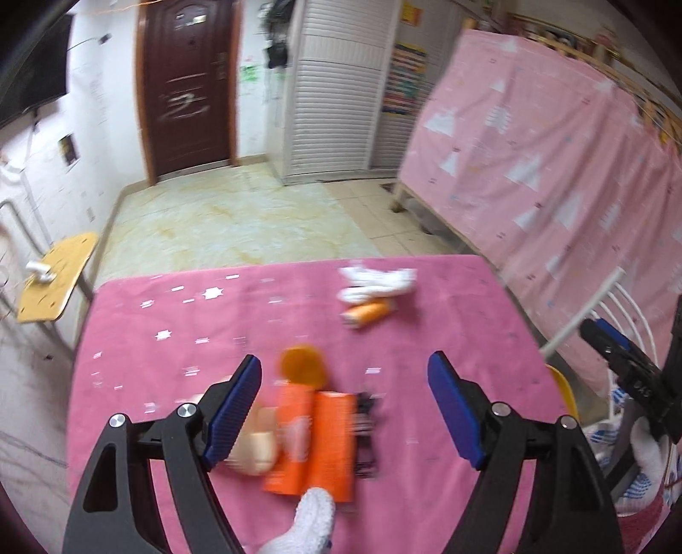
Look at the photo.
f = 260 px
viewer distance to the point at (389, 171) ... 230.1 centimetres
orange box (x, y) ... (313, 443)
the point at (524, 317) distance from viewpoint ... 116.9 centimetres
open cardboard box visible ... No
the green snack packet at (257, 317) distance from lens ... Not in view
